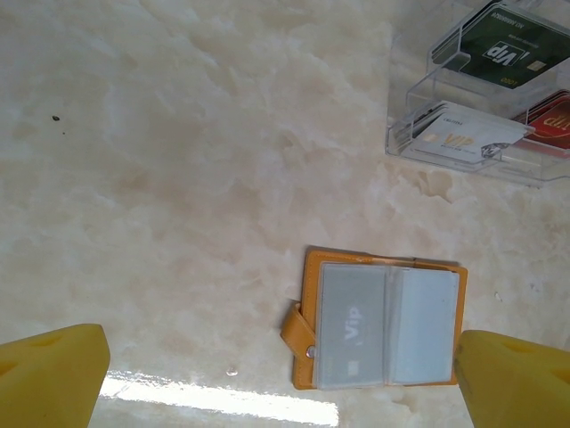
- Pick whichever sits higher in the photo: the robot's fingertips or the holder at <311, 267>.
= The holder at <311, 267>.
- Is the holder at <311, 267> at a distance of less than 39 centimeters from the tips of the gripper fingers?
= Yes.
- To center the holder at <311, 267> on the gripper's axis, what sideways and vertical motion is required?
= Right by 2.3 centimeters and down by 8.1 centimeters.
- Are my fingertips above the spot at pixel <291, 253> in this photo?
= No.
